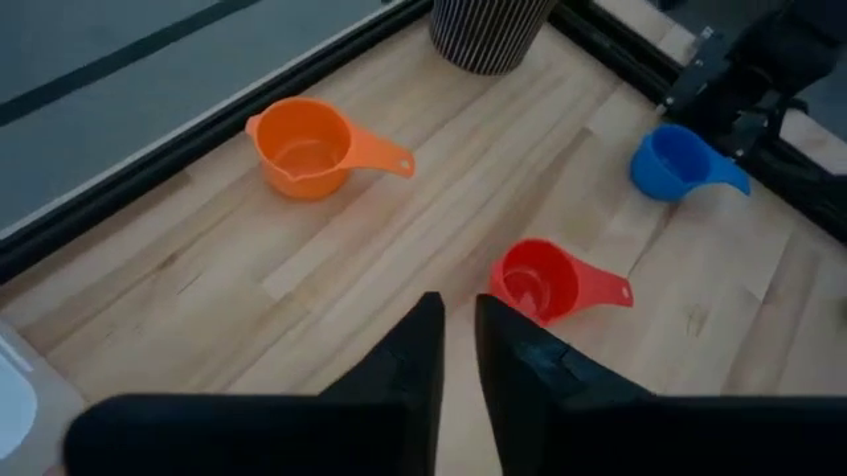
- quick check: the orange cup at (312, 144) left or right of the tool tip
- Looks like left.
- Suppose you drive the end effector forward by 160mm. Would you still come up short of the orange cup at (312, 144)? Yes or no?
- yes
